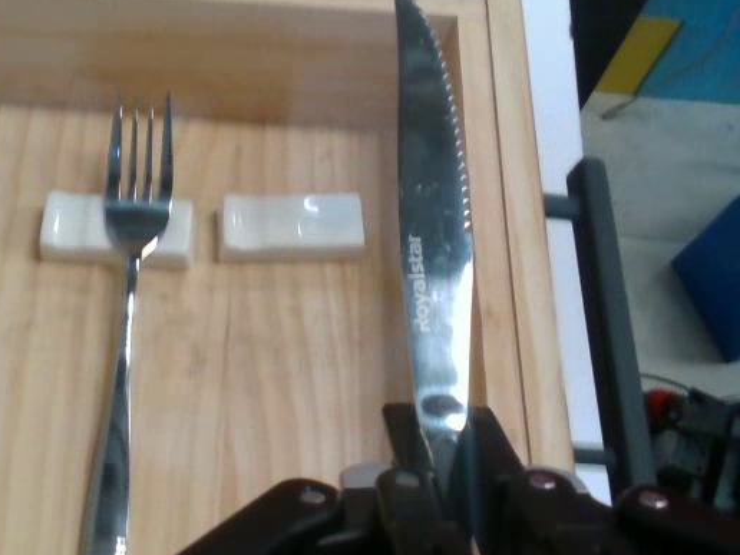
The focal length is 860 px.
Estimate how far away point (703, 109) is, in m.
1.267
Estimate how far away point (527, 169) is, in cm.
37.5
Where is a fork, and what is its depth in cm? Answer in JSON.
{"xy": [135, 220], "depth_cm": 41.8}
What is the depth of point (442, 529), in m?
0.120
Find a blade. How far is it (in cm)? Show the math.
Location: (435, 235)
Opposite edges: (400, 233), (470, 229)
Size in pixels = sqrt((470 - 400)**2 + (233 - 229)**2) = 70 px
True size ~ 1.4 cm
Depth = focal length * true size / size in pixels = 860 * 1.4 / 70 = 17.2 cm
